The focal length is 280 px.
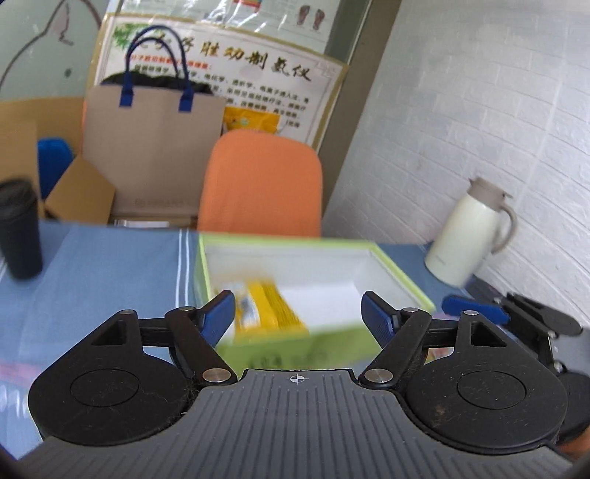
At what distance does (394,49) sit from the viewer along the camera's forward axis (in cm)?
92.3

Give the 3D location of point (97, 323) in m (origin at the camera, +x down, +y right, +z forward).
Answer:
(0.108, -0.241, 0.246)

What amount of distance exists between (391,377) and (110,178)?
0.84 metres

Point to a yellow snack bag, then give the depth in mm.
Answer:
(269,307), 324 mm

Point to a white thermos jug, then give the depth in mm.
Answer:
[468, 235], 551 mm

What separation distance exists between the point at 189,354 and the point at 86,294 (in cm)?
32.3

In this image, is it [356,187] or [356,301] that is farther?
[356,187]

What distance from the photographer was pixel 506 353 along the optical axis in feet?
0.20

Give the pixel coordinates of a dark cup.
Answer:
(20,228)

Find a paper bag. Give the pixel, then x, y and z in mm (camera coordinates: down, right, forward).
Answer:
(155, 147), at (-243, -417, 680)

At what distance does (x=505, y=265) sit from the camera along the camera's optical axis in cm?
56.5

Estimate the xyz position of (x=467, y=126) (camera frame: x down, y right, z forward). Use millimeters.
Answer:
(-316, 495, 671)

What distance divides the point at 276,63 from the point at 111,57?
62.5 cm

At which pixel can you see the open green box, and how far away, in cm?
(401,282), 39.1 cm

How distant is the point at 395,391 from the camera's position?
0.185 ft

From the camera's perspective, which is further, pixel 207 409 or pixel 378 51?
pixel 378 51

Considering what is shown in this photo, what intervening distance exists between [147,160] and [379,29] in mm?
1058

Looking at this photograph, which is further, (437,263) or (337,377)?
(437,263)

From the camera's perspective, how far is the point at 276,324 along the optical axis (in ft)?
1.00

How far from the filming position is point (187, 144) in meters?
0.73

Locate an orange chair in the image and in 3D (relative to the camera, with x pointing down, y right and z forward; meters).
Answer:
(261, 188), at (-0.125, -0.110, 0.764)

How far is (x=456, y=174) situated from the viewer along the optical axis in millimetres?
716

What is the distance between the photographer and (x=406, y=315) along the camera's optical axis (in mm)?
100
